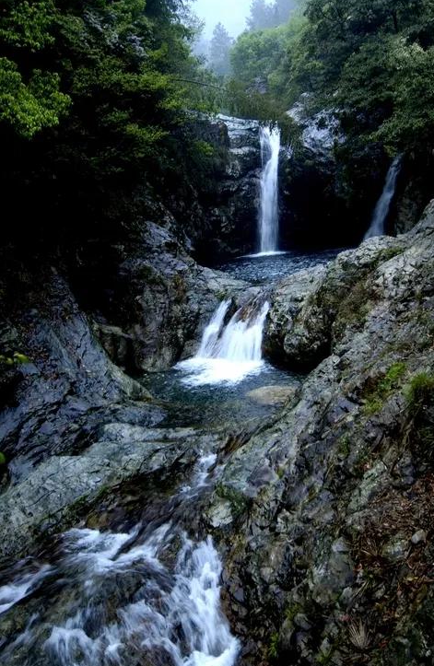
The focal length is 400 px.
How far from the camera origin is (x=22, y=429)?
871cm

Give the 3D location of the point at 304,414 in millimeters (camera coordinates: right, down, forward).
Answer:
(1334, 1228, 6150)

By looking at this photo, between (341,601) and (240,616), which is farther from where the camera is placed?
(240,616)

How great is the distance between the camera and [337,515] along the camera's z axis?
13.3 ft

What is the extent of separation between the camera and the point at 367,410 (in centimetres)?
491

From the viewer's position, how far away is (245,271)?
2151cm

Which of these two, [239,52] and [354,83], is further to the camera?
[239,52]

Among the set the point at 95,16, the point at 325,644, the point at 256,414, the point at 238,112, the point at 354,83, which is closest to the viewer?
the point at 325,644

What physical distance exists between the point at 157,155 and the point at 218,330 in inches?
301

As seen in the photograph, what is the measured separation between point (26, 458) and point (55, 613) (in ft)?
14.4

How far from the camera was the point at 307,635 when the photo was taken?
11.2 feet

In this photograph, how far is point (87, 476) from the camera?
279 inches

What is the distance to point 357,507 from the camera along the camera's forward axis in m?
3.91

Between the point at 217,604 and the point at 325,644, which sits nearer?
the point at 325,644

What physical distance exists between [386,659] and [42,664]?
3129 mm

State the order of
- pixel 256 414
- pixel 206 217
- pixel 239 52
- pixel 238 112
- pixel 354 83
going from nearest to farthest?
1. pixel 256 414
2. pixel 354 83
3. pixel 206 217
4. pixel 238 112
5. pixel 239 52

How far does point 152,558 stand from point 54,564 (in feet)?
4.44

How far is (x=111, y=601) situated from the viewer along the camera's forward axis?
444 centimetres

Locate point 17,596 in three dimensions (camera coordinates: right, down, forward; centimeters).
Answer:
(-239, 316, 500)

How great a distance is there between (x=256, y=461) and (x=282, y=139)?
23.5 meters

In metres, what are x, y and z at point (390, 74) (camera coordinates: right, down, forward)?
(7.32, -10.94, 16.48)

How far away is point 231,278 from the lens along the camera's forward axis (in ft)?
56.2

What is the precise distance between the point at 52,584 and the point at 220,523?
2105 mm
